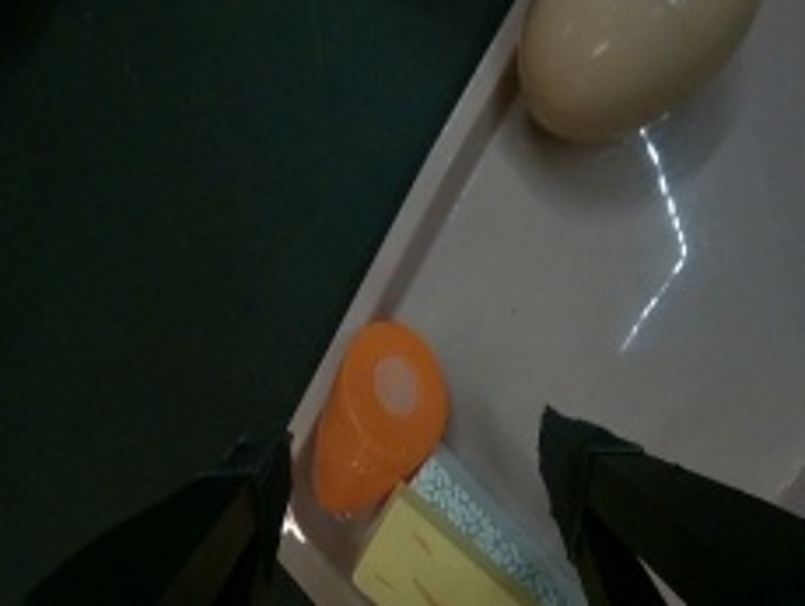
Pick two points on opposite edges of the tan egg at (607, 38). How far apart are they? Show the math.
Actual span ≈ 5.8 cm
Opposite edges: (519, 38), (740, 38)
Span in pixels = 740 − 519 = 221 px
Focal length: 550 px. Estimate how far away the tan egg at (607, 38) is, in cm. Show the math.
Depth = focal length × actual span ÷ span in pixels = 550 × 5.8 ÷ 221 = 14.4 cm
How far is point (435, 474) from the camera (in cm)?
17.8
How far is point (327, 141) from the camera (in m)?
0.200
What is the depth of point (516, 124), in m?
0.190
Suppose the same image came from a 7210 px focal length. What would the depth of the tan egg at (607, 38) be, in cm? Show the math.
Depth = focal length × actual span ÷ span in pixels = 7210 × 5.8 ÷ 221 = 189.2 cm
